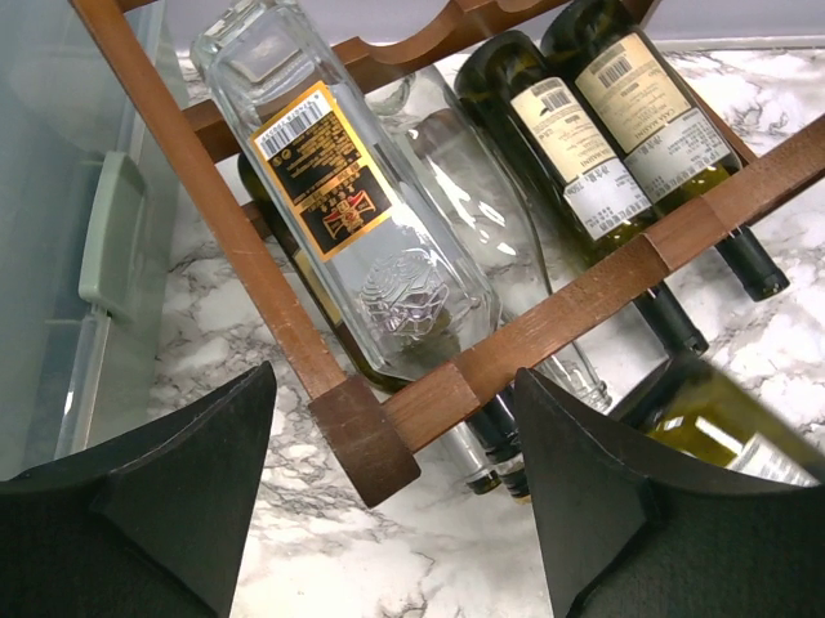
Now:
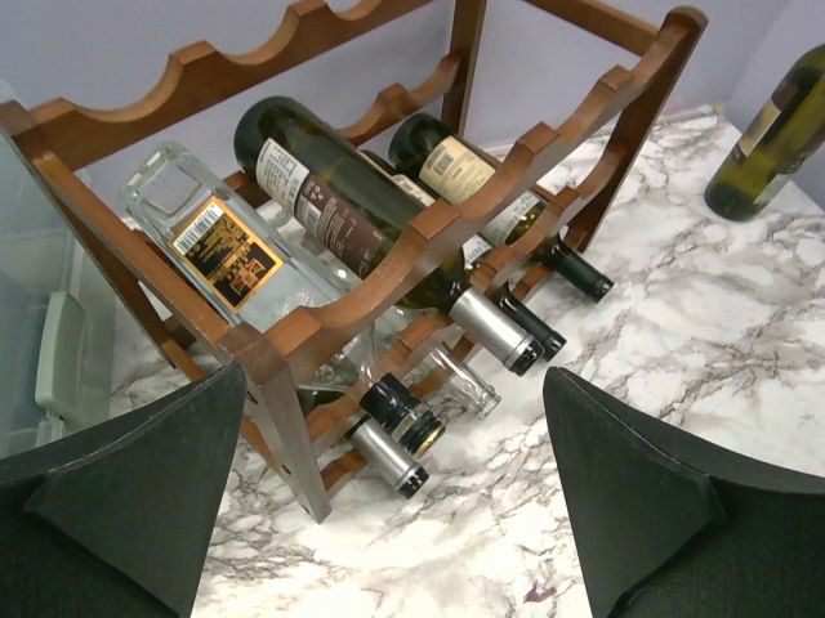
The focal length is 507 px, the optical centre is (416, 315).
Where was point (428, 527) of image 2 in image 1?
[496, 502]
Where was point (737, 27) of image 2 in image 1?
out of view
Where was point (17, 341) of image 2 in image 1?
[61, 212]
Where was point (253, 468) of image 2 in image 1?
hidden
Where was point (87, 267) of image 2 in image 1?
hidden
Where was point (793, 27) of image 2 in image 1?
out of view
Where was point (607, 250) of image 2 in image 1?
[783, 212]
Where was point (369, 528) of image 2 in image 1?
[431, 488]
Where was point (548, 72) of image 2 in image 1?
out of view
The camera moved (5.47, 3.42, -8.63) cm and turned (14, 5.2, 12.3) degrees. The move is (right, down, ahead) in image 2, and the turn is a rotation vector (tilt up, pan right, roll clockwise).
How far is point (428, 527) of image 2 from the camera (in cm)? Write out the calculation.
In image 1: (496, 502)
Lens distortion: small
With the camera's turn undone = (496, 502) rotated by (-14, -5.2, -12.3) degrees = (513, 635)
Parallax in y = 635 − 527 = 108 px
Pixels from centre = 635 − 315 = 320 px
Depth = (focal length × move down − pixels from centre × move ahead) / parallax = (507 × 3.42 − 320 × (-8.63)) / 108 = (1733.94 − (-2761.6)) / 108 = 4495.54 / 108 = 41.6 cm
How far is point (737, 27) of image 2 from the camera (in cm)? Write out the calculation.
In image 1: out of view, so can't triangulate
Depth ≈ 69.5 cm
